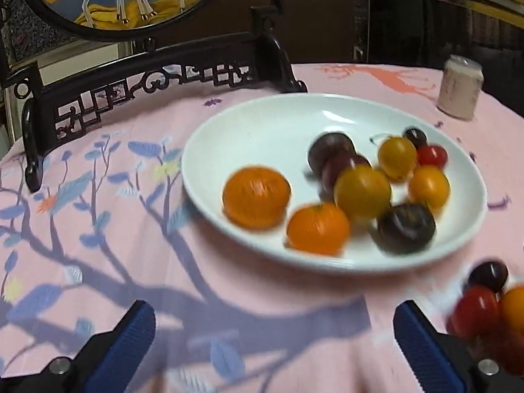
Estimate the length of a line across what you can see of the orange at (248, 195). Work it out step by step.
Actual span ~ 4.2 cm
Opposite edges: (223, 188), (286, 206)
Apparent span = sqrt((286 - 223)**2 + (206 - 188)**2) = 66 px
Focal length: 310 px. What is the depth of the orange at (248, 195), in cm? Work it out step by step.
Distance = focal length * actual span / apparent span = 310 * 4.2 / 66 = 19.7 cm
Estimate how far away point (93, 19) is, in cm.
26.3
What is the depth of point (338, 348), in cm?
15.4
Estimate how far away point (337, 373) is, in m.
0.143
